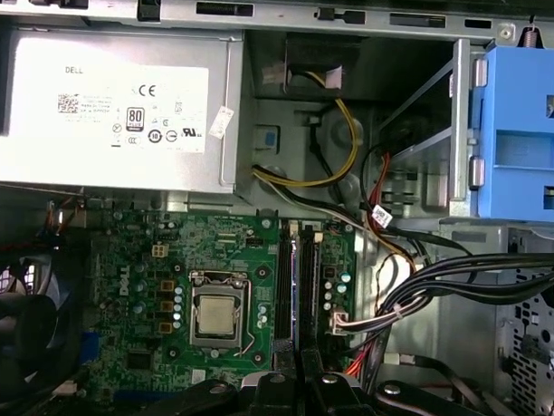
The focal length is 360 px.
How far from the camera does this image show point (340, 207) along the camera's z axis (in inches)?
12.35

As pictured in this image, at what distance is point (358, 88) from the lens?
0.275 metres

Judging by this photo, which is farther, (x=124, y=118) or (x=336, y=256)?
(x=336, y=256)

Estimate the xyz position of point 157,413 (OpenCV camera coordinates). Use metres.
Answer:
(-0.030, 0.052, 0.089)

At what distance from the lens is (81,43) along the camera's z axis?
178 millimetres

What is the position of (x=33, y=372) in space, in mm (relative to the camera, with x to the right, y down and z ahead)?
(-150, 101, 217)

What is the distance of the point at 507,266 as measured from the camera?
221 mm

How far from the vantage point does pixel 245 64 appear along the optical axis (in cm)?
18.9

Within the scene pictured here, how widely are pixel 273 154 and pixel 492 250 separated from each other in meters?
0.196

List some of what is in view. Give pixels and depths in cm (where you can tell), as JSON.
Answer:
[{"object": "square processor socket", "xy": [214, 319], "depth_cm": 30.8}, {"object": "ram stick", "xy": [300, 295]}, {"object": "blue drive bracket", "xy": [520, 128], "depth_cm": 16.6}]

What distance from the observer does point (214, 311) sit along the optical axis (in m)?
0.308

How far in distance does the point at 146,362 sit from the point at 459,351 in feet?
0.937

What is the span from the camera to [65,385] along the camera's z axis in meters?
0.284

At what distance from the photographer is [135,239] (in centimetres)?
31.5

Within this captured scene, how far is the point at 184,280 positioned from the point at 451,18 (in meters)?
0.266

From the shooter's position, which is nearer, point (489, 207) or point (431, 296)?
point (489, 207)

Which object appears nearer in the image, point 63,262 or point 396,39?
point 396,39

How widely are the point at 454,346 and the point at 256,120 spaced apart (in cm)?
27.8
